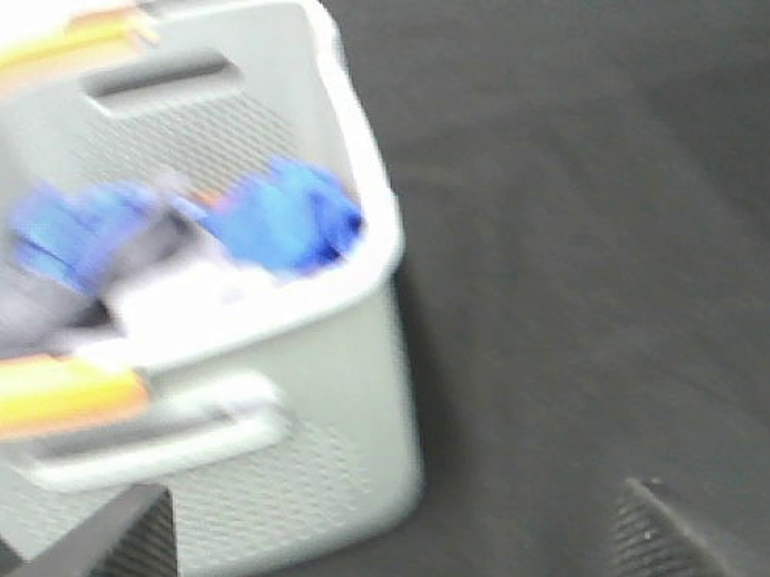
How far off are the gripper fingertips from the blue cloth near <278, 218>? Use m. Digits only. Answer: 0.434
